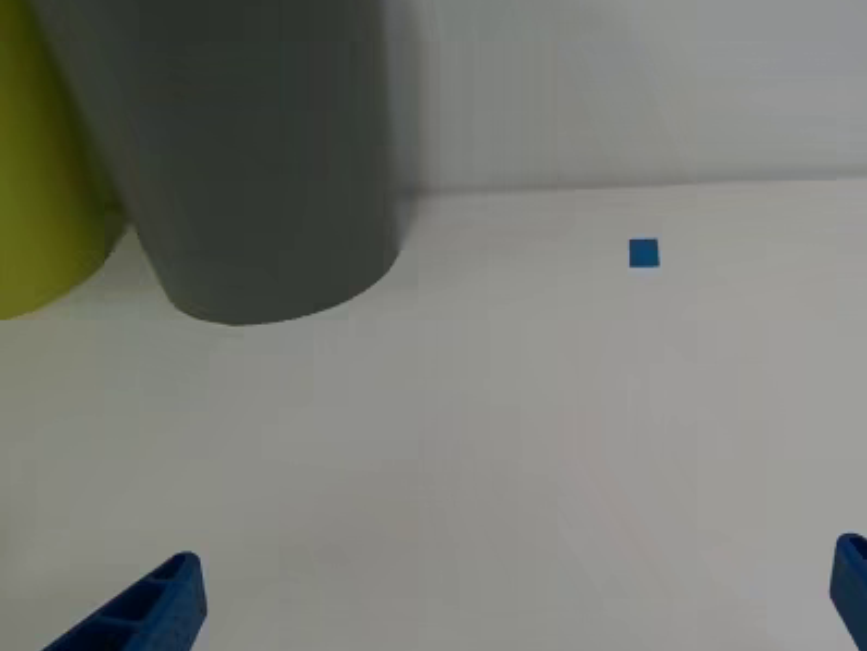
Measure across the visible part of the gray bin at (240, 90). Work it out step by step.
Physical size ≈ 16.7 cm
Opposite edges: (83, 117), (388, 84)
Size in the image = √((388 - 83)² + (117 - 84)²) = 307 px
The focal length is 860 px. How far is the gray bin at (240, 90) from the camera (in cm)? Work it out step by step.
Depth = focal length × physical size / size in the image = 860 × 16.7 / 307 = 46.8 cm
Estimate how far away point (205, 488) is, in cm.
39.8
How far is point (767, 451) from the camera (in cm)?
39.2
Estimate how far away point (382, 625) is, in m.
0.326
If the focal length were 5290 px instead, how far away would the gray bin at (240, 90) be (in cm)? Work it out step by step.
Depth = focal length × physical size / size in the image = 5290 × 16.7 / 307 = 287.8 cm
